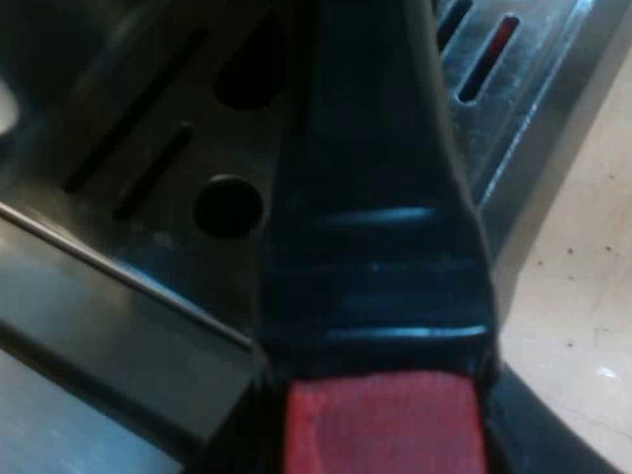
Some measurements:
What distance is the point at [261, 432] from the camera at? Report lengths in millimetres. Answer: Along the camera's viewing axis, the point at [261, 432] is 94 mm out.
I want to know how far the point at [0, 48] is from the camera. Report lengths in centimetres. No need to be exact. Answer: The point at [0, 48] sits 19 cm from the camera.
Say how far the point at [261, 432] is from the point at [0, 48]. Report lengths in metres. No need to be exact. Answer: Measured point to point, the point at [261, 432] and the point at [0, 48] are 0.14 m apart.
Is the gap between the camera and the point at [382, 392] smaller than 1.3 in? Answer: No
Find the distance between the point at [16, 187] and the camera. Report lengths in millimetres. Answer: Measured from the camera, the point at [16, 187] is 210 mm away.
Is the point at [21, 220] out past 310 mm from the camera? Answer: No
